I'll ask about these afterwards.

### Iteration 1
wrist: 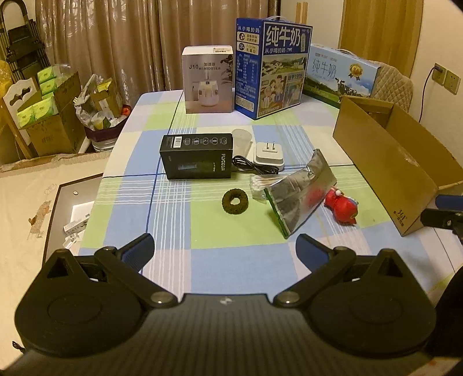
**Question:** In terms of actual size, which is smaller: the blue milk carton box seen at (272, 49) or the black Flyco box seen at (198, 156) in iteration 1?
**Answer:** the black Flyco box

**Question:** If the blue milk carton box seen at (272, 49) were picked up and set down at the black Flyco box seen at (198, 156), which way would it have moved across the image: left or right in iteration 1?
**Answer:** left


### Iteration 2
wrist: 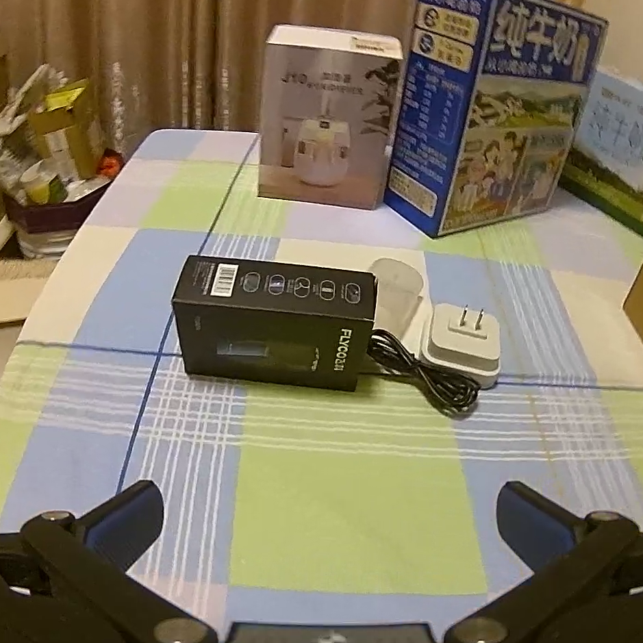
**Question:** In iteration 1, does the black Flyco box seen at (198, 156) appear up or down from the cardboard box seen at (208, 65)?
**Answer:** down

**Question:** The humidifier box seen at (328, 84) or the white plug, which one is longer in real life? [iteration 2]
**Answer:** the humidifier box

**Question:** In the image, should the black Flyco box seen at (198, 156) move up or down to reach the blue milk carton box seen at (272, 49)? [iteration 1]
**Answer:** up

